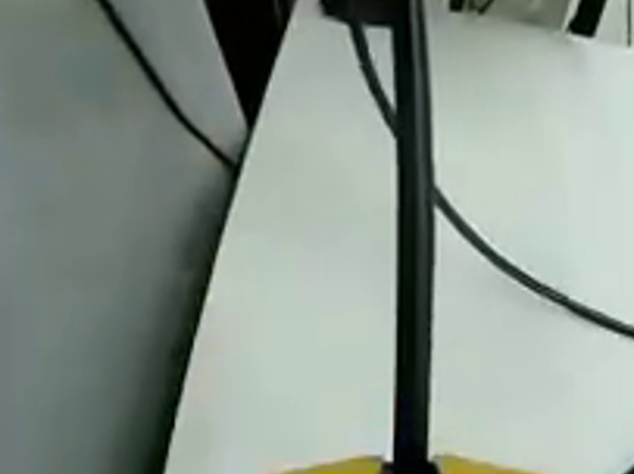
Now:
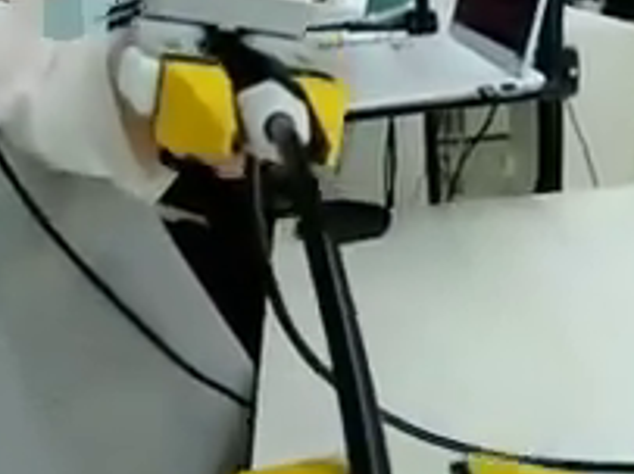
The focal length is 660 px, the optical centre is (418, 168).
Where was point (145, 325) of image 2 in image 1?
[146, 62]
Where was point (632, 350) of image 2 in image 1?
[630, 220]
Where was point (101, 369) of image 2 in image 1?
[89, 100]
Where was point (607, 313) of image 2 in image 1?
[614, 174]
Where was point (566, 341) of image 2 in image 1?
[568, 189]
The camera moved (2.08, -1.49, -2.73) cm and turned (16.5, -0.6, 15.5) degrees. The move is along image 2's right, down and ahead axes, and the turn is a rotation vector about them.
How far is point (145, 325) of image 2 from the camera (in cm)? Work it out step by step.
In image 1: (146, 62)
Lens distortion: too large to triangulate
Estimated depth ~ 37.4 cm
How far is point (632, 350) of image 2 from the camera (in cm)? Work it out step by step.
In image 1: (630, 220)
Lens distortion: too large to triangulate
Estimated depth ~ 47.3 cm
